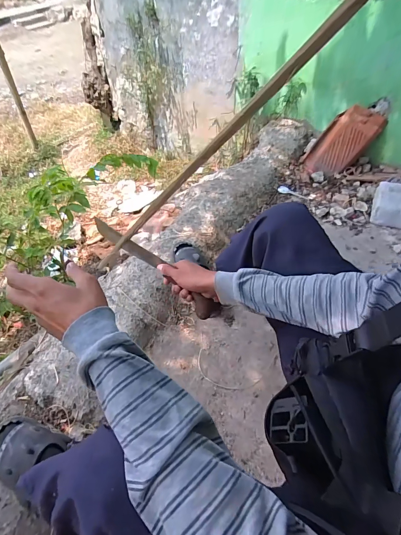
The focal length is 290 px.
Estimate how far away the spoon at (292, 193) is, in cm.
144.7
